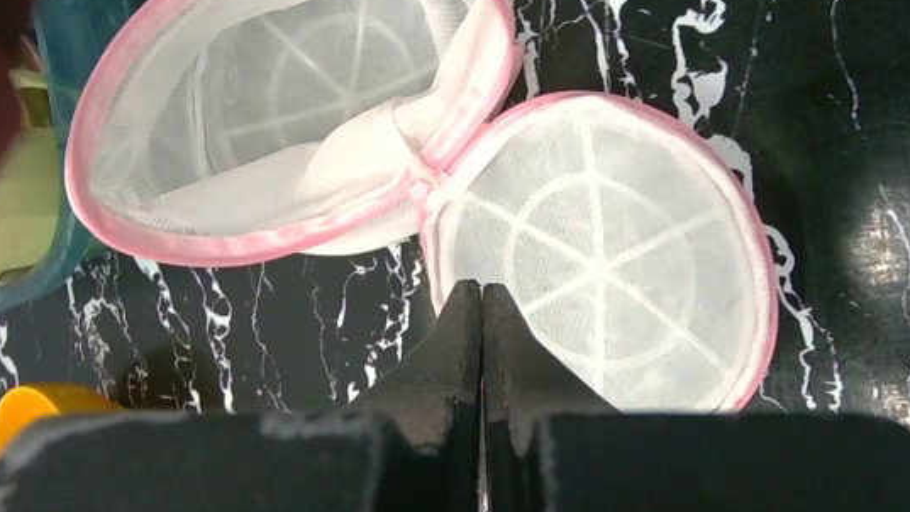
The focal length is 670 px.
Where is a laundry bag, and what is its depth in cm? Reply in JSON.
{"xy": [299, 99], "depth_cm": 36.9}
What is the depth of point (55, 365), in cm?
53.2
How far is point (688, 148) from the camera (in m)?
0.252
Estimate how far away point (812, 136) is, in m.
0.261
